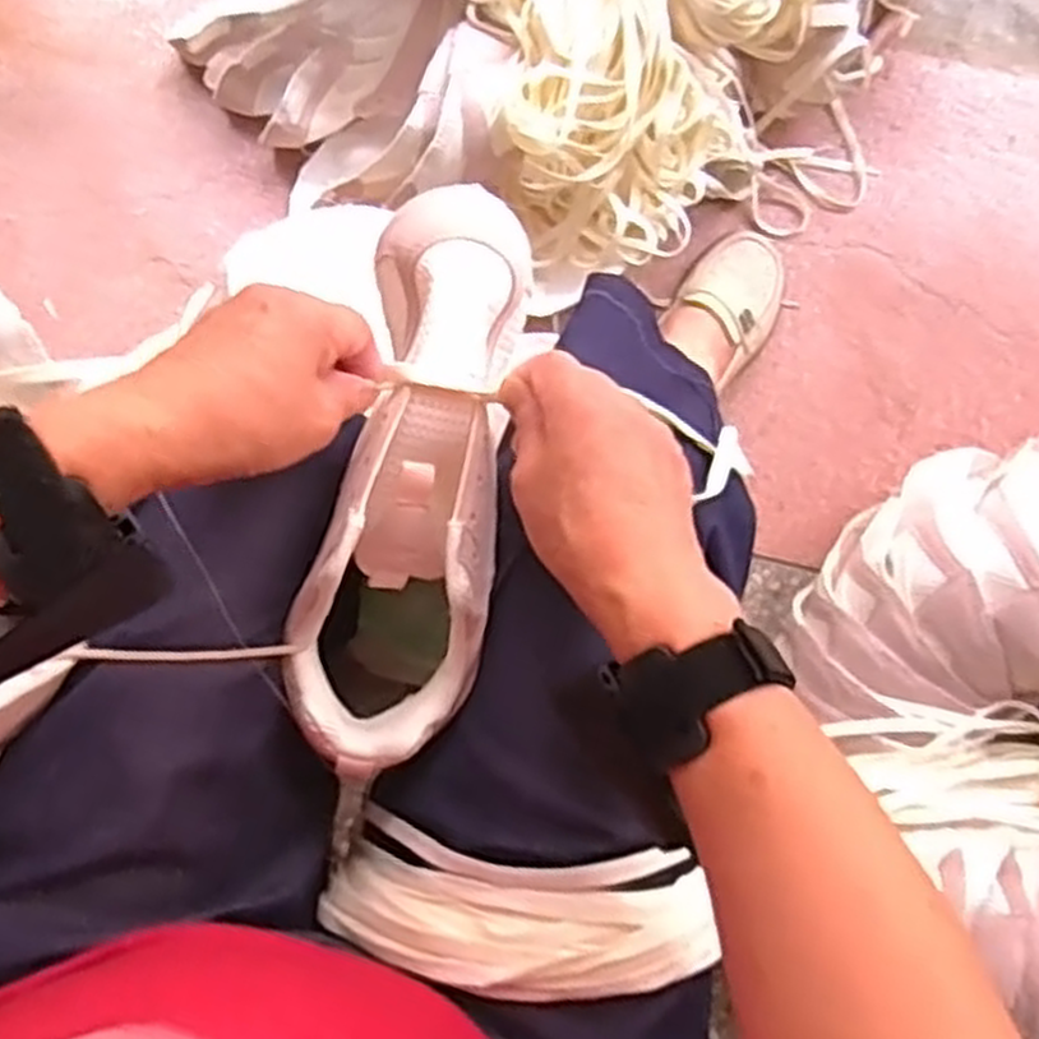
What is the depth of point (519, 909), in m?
0.392
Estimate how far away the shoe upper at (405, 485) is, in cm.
43.4
